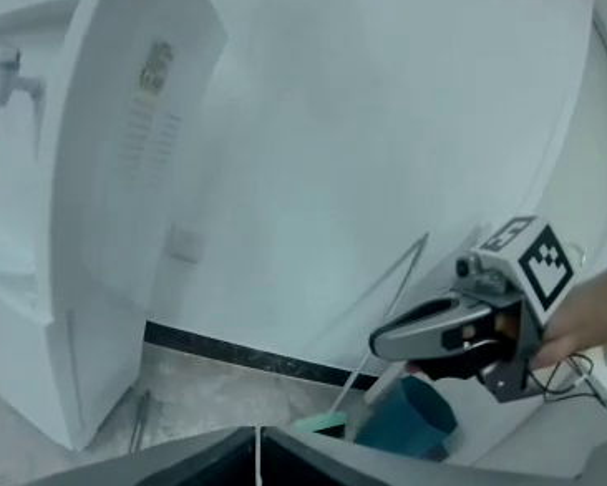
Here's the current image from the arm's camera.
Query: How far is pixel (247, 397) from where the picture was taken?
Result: 66.1cm
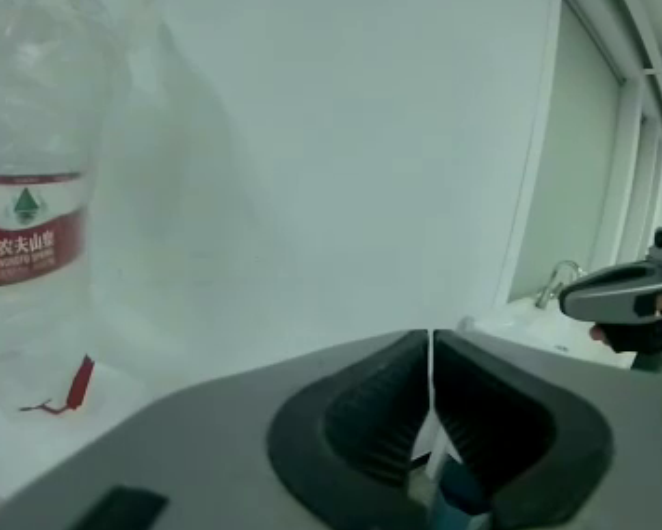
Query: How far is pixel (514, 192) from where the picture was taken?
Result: 86.7cm
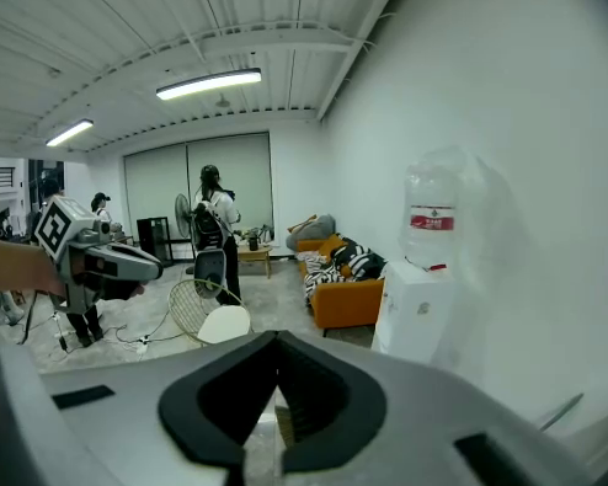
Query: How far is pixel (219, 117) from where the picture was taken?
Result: 325.0cm
